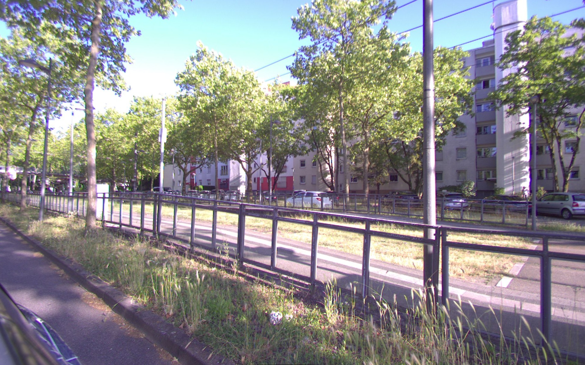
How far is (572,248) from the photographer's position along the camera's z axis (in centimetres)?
723

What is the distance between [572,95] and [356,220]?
841 inches

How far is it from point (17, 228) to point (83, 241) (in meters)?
5.54

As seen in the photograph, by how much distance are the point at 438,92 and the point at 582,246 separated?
806 cm

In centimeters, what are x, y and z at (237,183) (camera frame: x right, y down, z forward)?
(-931, 34, 5633)

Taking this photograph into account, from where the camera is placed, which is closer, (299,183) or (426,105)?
(426,105)

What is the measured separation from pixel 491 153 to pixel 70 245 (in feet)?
141

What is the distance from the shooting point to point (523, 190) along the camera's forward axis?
2840 centimetres

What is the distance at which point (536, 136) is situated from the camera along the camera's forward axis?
34.6 feet

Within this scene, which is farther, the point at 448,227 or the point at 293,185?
the point at 293,185

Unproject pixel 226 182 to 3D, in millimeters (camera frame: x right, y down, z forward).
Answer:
(-11931, 189, 58864)

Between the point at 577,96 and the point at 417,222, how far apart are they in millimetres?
21563

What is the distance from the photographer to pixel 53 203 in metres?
13.9

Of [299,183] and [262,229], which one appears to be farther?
[299,183]

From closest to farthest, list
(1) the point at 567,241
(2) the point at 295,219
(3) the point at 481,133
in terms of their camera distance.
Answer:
1. (1) the point at 567,241
2. (2) the point at 295,219
3. (3) the point at 481,133

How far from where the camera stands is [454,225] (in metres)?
11.1

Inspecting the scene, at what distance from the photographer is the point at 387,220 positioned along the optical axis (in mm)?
12011

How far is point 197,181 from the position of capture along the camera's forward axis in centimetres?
7022

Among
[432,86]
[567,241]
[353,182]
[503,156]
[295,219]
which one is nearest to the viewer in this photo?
[432,86]

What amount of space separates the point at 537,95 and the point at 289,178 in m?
45.0

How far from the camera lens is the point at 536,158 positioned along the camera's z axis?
10.5 metres

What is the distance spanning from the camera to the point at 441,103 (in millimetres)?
2970

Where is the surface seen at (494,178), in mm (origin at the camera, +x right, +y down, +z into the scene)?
(23769, -300, 35034)
